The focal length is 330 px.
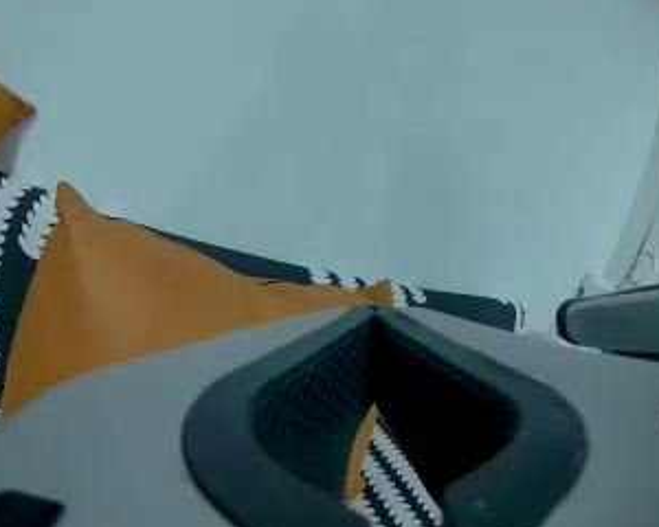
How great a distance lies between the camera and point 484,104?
26.74 inches

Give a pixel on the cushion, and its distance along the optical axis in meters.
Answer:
(154, 295), 0.349 meters

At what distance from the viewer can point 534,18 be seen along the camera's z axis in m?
0.620

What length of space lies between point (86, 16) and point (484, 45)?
80.9 centimetres

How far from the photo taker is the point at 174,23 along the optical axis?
0.398m

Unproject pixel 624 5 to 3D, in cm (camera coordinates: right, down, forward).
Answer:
(120.1, -93.9, 73.6)

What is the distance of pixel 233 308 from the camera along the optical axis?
15.77 inches

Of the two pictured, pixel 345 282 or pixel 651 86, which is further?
pixel 651 86

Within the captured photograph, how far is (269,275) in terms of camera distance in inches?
24.16

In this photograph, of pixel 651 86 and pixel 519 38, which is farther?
pixel 651 86

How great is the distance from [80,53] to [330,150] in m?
0.451

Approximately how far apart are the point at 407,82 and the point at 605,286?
133.5 centimetres

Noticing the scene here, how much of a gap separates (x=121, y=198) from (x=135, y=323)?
0.268 meters

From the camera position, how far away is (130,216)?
20.39 inches

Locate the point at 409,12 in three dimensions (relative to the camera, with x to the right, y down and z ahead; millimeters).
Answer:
(154, -489, 510)

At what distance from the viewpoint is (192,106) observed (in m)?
0.472

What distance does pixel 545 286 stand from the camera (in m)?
1.153

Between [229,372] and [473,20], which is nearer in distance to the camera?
[229,372]
